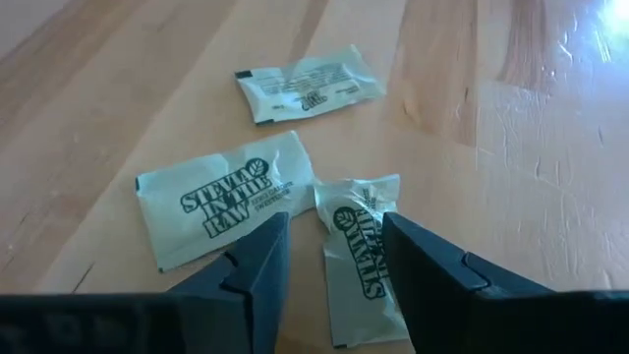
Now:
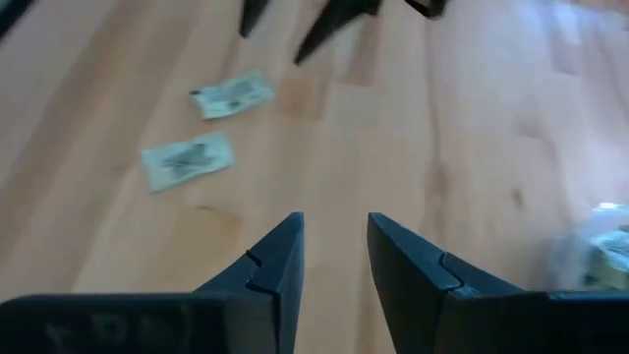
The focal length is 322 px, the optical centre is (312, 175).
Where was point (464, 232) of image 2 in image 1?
out of view
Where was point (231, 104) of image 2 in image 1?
[308, 100]
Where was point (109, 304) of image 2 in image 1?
on the gripper
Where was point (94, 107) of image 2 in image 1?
[64, 83]
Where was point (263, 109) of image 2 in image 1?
[365, 113]
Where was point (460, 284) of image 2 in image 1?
on the gripper
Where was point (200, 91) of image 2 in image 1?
[253, 74]
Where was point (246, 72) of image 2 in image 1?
[333, 51]
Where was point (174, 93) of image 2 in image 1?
[208, 73]
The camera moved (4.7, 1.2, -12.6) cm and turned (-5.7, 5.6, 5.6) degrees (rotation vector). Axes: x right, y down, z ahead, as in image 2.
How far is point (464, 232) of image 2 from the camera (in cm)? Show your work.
In image 1: out of view, so can't triangulate
Estimated depth ≈ 24.4 cm
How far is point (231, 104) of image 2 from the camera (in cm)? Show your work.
In image 1: (308, 100)
Lens distortion: small
Corrected for the turn = (308, 100) rotated by (5.7, -5.6, -5.6) degrees = (267, 67)
Shift in y = 67 - 104 = -37 px
Pixels from centre = 67 - 175 = -108 px
Depth = (focal length · move down - pixels from centre · move ahead) / shift = (322 · 1.2 - (-108) · (-12.6)) / (-37) = (386.4 - 1360.8) / (-37) = -974.4 / (-37) = 26.3 cm
